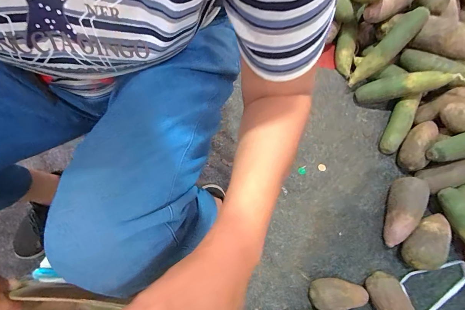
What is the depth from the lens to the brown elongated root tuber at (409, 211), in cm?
61.6
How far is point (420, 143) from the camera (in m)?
0.607
